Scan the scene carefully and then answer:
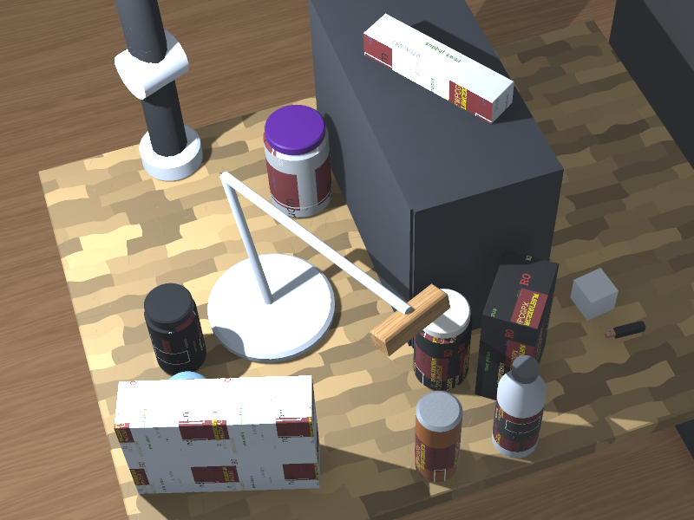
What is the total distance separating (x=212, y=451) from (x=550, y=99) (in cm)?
78.2

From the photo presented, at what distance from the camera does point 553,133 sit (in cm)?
183.7

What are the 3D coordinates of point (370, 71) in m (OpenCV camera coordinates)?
(0.029, -0.228, 1.530)

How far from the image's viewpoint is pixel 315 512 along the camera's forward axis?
4.912ft

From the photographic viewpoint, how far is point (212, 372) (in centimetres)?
161.7

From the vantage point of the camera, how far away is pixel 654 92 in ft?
6.354

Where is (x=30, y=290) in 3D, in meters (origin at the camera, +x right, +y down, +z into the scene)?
(-0.616, 0.060, 2.464)

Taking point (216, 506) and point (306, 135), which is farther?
point (306, 135)

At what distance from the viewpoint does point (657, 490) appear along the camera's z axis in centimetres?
217.0

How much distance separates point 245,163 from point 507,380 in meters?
0.576

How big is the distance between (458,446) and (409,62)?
0.455 meters

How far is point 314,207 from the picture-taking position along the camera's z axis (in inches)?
68.64

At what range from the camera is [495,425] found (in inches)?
59.23

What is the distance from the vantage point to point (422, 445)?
1451mm

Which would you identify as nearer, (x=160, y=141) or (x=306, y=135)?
(x=306, y=135)

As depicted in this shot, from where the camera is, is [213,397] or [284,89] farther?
[284,89]

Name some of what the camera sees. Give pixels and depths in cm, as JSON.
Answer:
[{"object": "plug", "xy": [625, 330], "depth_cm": 161.8}, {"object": "can", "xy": [437, 436], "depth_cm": 141.7}]

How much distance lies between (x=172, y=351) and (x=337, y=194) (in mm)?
364
